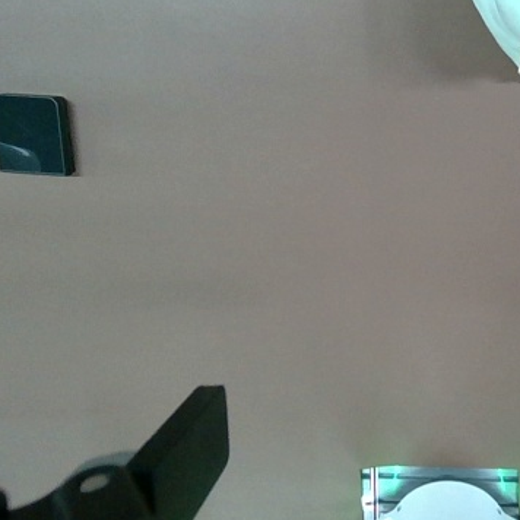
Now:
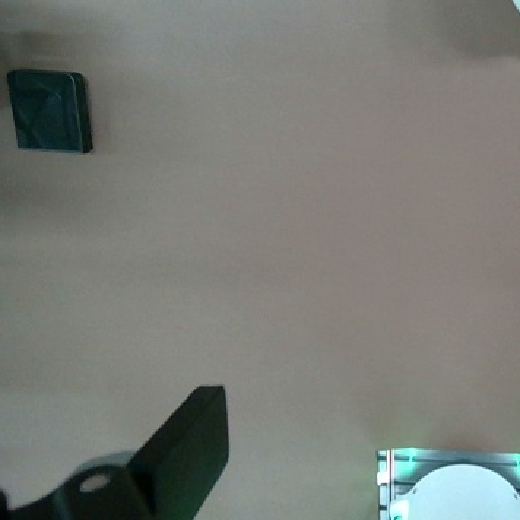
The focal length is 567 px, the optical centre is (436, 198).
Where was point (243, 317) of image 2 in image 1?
[225, 337]
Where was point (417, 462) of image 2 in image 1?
[401, 479]
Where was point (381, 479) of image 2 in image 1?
[366, 498]
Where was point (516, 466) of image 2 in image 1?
[499, 481]
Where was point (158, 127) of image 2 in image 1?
[141, 149]
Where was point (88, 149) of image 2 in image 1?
[71, 171]
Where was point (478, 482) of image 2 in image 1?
[462, 498]
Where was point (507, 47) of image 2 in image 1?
[483, 68]
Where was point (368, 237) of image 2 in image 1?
[350, 255]
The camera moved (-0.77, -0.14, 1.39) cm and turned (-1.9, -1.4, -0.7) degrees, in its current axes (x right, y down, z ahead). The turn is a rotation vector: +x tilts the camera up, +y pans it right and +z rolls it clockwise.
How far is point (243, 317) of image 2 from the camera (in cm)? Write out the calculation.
Match in image 1: (225, 337)
Lens distortion: small
With the camera's turn undone = (225, 337) rotated by (1.9, 1.4, 0.7) degrees = (241, 314)
Parallax in y = 314 - 317 = -3 px, too small to triangulate
Depth ≈ 65.6 cm
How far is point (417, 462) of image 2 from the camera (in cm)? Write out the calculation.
Match in image 1: (401, 479)
Lens distortion: small
With the camera's turn undone = (401, 479) rotated by (1.9, 1.4, 0.7) degrees = (412, 455)
Parallax in y = 455 - 462 = -7 px, too small to triangulate
Depth ≈ 70.1 cm
